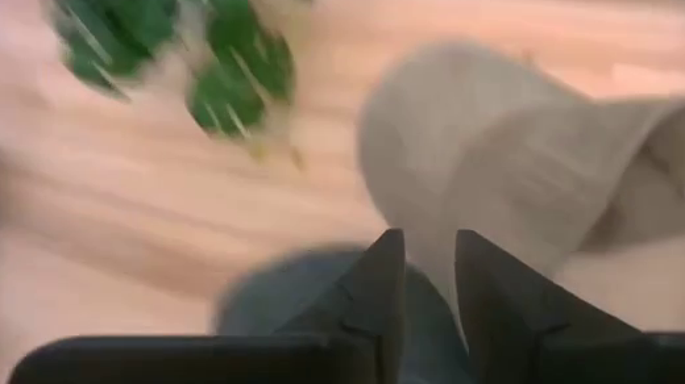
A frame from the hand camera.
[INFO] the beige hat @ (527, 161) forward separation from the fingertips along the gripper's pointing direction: 10 centimetres.
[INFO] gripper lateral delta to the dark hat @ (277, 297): Left by 8 centimetres.
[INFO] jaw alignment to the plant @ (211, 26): Left by 12 centimetres and up by 5 centimetres.
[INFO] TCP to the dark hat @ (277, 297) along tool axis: 11 centimetres.
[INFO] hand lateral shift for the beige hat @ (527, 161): Right by 5 centimetres.
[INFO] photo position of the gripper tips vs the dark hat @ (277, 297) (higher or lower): Higher.
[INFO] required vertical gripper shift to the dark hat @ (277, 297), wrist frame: Down by 10 centimetres.
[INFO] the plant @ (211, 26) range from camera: 26 centimetres.
